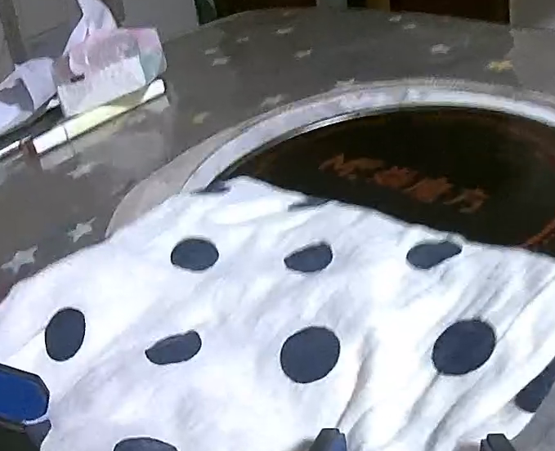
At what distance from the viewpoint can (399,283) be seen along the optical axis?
202mm

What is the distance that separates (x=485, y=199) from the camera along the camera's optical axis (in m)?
0.304

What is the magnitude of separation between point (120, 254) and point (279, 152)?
181 millimetres

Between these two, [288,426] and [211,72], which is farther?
[211,72]

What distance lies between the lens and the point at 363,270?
0.696ft

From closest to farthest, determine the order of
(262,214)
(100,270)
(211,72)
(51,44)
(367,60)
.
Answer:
(100,270), (262,214), (367,60), (211,72), (51,44)

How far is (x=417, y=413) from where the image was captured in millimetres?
164

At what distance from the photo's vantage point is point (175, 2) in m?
3.446

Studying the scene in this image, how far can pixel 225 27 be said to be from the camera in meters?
0.827

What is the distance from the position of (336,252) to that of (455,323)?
0.063 m

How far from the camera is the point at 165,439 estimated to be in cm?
17.5

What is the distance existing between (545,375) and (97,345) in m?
0.156

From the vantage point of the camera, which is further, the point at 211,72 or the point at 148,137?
the point at 211,72

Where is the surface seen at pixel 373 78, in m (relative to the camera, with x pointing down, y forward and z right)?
(-0.125, 0.501, 0.077)

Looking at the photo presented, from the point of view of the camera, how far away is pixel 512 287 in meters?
0.179

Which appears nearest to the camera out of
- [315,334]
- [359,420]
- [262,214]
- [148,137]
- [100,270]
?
[359,420]

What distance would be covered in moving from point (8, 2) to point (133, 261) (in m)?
3.634

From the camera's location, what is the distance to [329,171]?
36.8 cm

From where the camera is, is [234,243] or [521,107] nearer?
[234,243]

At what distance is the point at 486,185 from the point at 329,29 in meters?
0.436

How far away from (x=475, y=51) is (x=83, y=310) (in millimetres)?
435

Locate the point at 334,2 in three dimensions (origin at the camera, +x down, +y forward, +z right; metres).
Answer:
(-1.491, 3.884, 0.325)

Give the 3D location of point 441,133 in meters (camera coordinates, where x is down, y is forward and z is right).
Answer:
(-0.061, 0.385, 0.105)
